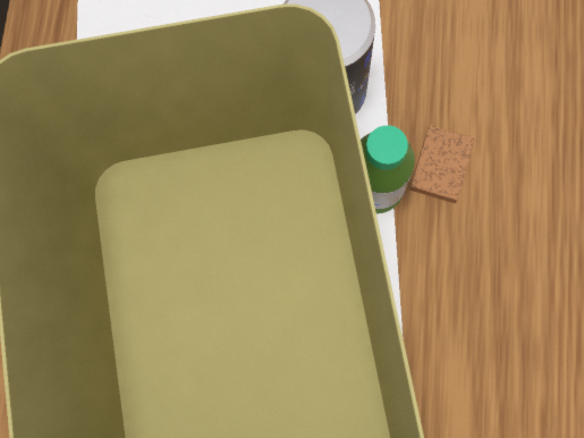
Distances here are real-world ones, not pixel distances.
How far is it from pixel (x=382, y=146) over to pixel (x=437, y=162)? 4.3 inches
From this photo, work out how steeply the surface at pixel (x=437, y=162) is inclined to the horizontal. 0°
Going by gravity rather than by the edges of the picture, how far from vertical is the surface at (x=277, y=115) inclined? 0°
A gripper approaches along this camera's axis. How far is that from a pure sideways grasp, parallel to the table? 74°
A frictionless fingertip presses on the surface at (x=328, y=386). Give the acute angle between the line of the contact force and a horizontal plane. 90°
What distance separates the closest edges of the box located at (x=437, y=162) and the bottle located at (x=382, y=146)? 0.2 inches
